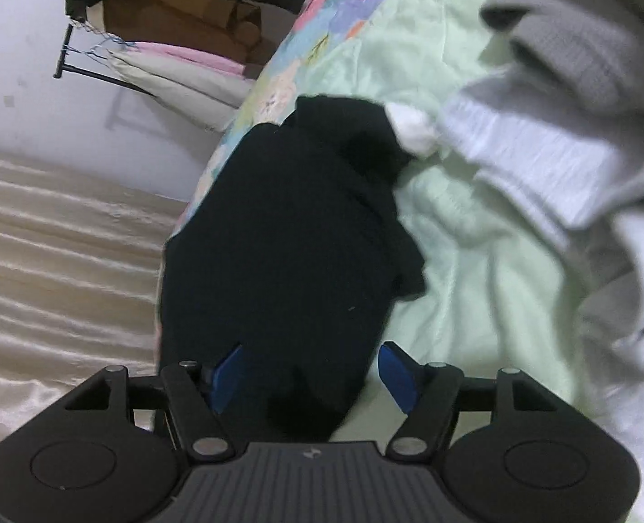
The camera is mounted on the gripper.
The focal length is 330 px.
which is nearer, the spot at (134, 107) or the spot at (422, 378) spot at (422, 378)
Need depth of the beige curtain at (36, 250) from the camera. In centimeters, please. 87.9
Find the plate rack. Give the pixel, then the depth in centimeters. Not visible
